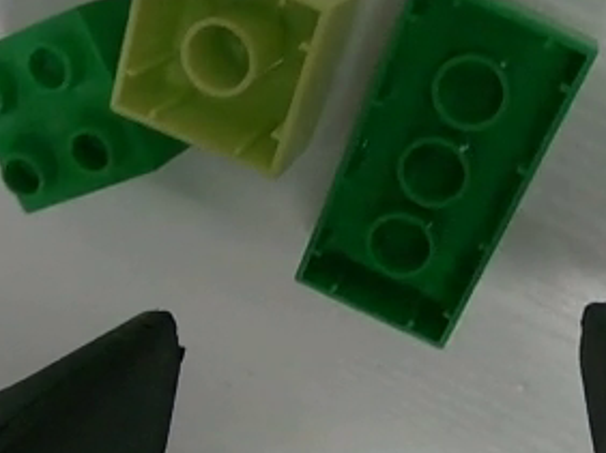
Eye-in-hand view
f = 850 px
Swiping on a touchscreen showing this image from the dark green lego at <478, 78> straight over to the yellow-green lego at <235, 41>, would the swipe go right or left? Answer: Left
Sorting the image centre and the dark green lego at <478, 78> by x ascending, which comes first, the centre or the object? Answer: The centre
